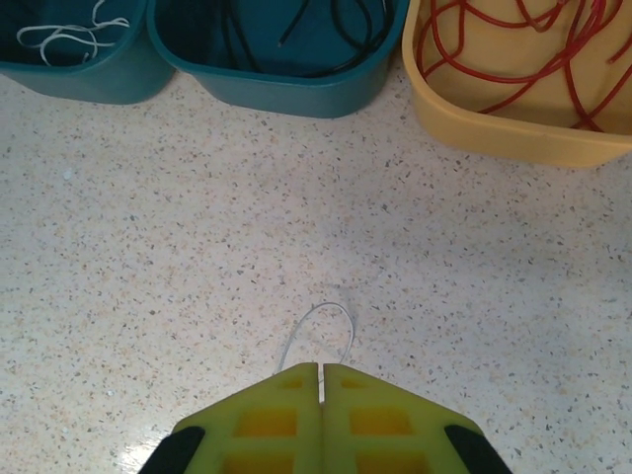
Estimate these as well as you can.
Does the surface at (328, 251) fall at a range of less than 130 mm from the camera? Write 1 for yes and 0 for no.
0
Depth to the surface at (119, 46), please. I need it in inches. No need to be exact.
10 in
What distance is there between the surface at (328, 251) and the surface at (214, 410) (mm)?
200 mm
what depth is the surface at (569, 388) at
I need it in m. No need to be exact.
0.23 m
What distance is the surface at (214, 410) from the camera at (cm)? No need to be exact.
7 cm
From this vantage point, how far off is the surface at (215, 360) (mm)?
264 mm
